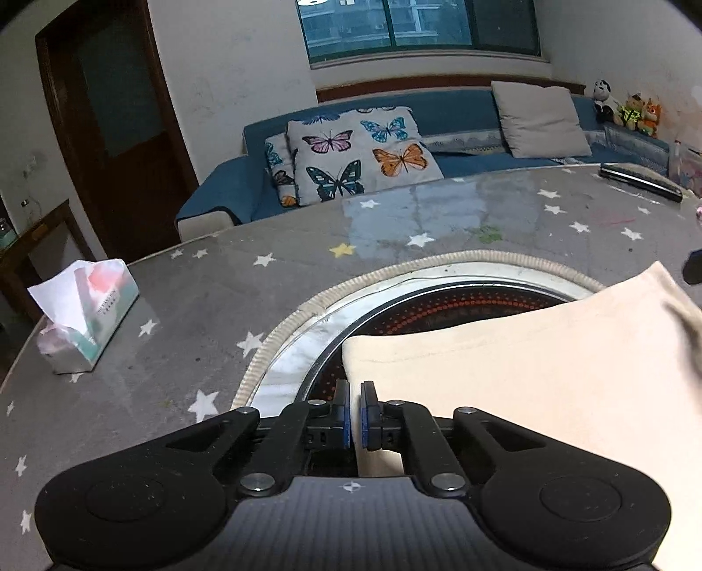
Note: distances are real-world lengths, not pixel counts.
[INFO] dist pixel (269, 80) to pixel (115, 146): 1.0 m
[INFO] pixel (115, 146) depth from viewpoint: 1.4 m
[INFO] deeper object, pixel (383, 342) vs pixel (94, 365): Pixel (94, 365)
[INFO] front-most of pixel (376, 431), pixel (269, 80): Pixel (376, 431)
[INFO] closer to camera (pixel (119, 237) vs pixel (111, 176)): Pixel (111, 176)
